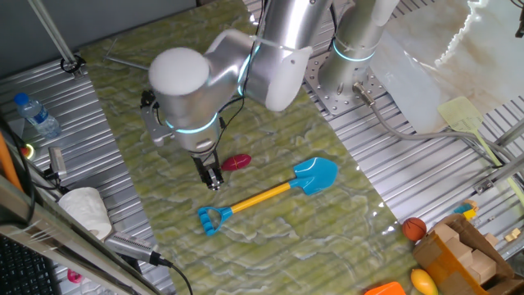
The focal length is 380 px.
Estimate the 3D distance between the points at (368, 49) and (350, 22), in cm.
10.1
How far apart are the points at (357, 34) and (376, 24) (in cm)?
5.6
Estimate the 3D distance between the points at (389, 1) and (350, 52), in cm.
19.8
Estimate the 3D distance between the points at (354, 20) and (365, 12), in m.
0.045
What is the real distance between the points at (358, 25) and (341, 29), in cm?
6.1
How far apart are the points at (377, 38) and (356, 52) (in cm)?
6.4
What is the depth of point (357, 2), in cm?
92.8
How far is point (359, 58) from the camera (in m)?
1.073
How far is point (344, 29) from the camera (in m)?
1.020
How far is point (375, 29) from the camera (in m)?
0.980
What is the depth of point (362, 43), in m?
1.019
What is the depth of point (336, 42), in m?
1.082
